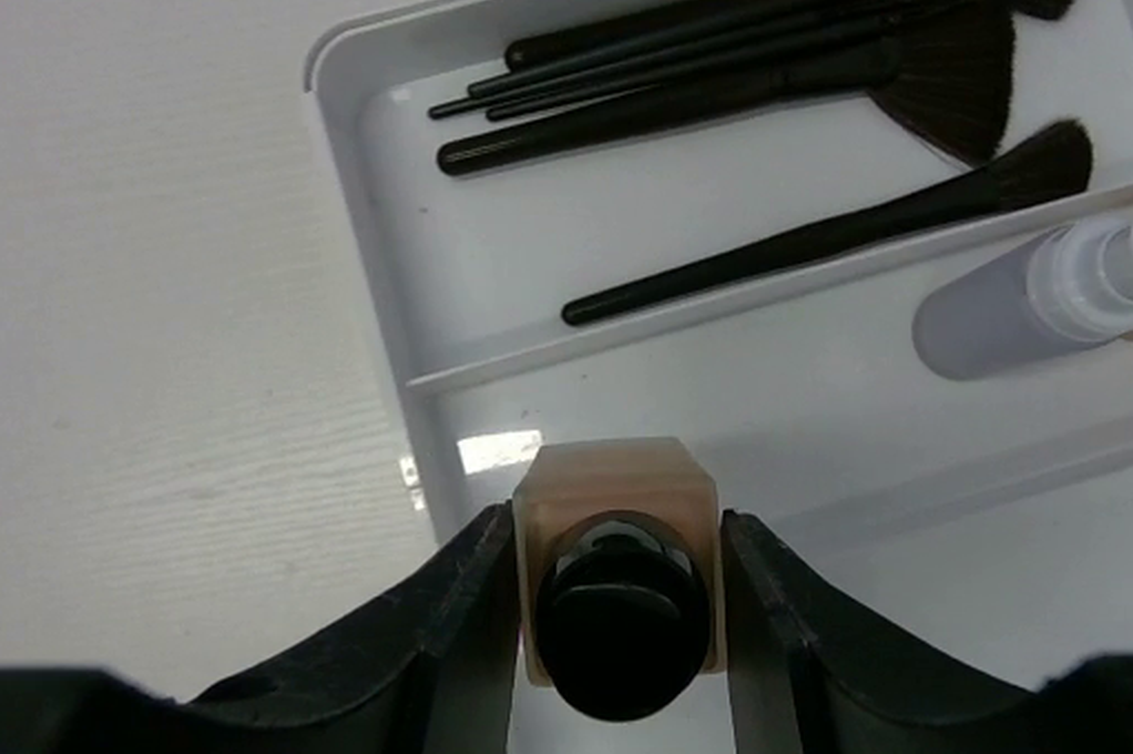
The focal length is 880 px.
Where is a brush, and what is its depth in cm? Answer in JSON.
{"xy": [1049, 167], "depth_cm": 27.4}
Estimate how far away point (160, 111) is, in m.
0.283
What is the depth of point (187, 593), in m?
0.272
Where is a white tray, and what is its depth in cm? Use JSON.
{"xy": [1123, 497], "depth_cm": 27.6}
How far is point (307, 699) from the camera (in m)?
0.070
